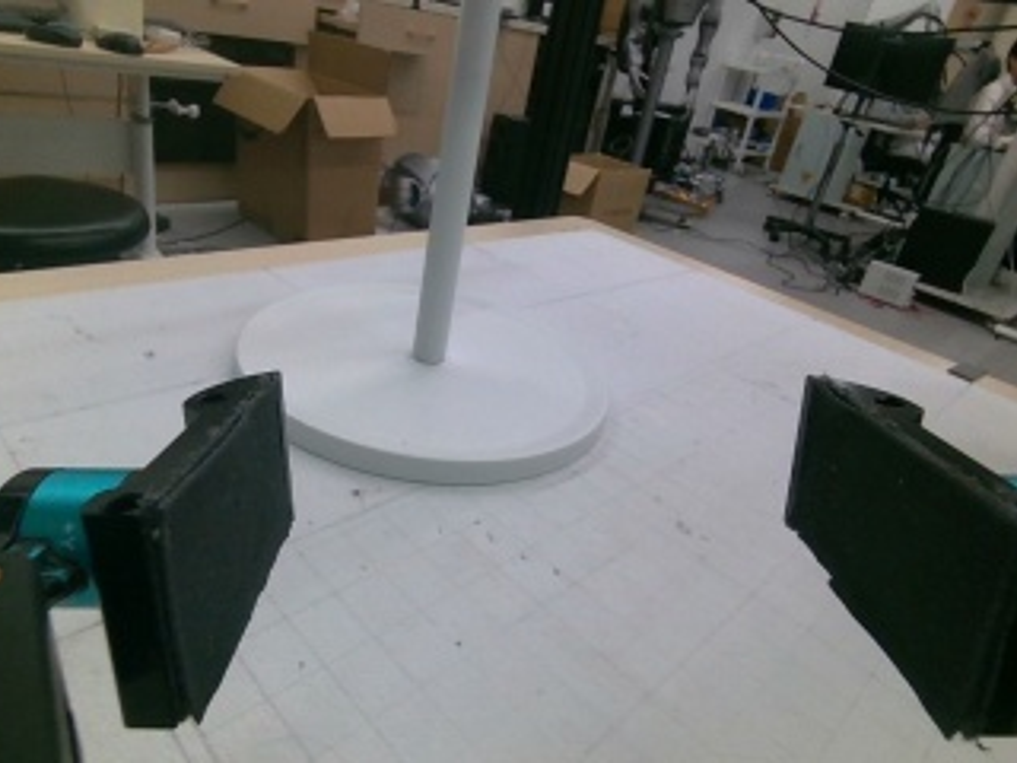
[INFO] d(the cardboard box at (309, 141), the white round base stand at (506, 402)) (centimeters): 204.8
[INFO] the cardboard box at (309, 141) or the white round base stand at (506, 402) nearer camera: white round base stand
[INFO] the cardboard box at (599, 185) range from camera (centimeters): 269.4
